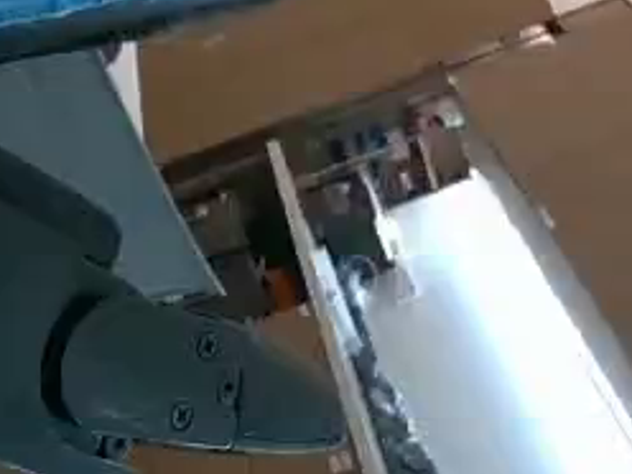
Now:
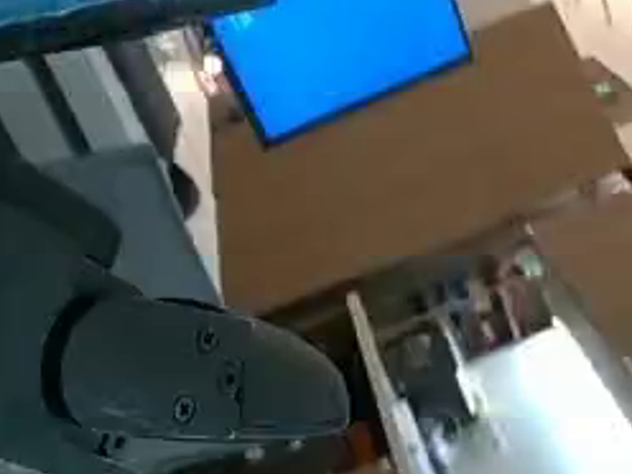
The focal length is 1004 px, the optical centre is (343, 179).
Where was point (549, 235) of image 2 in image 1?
[470, 88]
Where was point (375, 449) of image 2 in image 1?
[294, 295]
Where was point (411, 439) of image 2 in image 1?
[329, 285]
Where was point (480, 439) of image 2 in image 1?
[396, 285]
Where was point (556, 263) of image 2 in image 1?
[478, 119]
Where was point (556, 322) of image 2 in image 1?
[474, 173]
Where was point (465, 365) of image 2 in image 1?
[383, 214]
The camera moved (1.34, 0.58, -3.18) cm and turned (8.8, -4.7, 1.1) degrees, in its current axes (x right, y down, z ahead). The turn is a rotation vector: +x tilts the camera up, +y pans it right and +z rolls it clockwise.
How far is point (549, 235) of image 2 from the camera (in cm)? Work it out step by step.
In image 1: (470, 88)
Lens distortion: small
Corrected for the turn = (470, 88) rotated by (-8.8, 4.7, -1.1) degrees = (554, 239)
Disparity in x = 554 − 549 = 5 px, too small to triangulate
Depth by eye ≈ 352.1 cm
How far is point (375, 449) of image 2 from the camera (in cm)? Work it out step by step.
In image 1: (294, 295)
Lens distortion: small
Corrected for the turn = (294, 295) rotated by (-8.8, 4.7, -1.1) degrees = (380, 455)
Disparity in y = 455 − 449 = 6 px, too small to triangulate
Depth by eye ≈ 301.1 cm
